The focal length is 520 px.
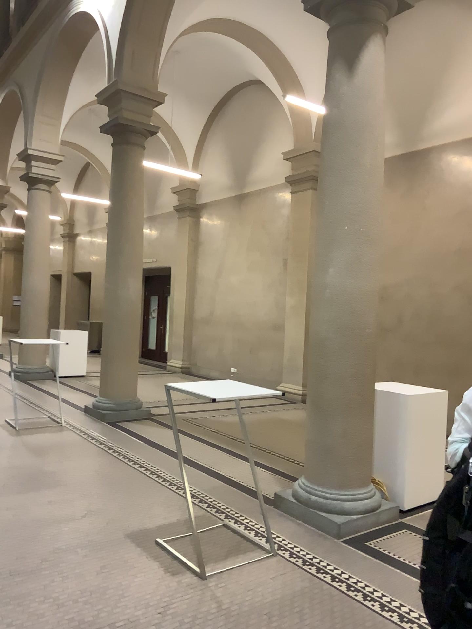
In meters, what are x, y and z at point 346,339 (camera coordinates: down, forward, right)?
(0.24, 4.06, 0.86)

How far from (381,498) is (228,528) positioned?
4.21ft

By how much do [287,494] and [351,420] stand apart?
0.82 meters

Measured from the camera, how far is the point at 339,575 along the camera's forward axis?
327cm

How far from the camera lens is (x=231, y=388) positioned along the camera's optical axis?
3512 mm

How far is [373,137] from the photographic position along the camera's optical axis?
4.06 m

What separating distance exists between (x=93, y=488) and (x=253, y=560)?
170 cm

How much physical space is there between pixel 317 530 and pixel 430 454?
54.2 inches

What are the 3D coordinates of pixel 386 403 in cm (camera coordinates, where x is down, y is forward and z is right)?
(82, 451, 130)

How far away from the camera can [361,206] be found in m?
4.02

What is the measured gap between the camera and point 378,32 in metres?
4.14

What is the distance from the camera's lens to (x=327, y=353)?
13.6 feet

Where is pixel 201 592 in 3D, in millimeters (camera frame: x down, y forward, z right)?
(1634, 3012, -192)

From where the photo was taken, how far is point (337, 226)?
13.5ft

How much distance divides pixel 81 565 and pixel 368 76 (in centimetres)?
401

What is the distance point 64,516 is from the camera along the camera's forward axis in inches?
154

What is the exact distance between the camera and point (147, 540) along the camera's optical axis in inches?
141
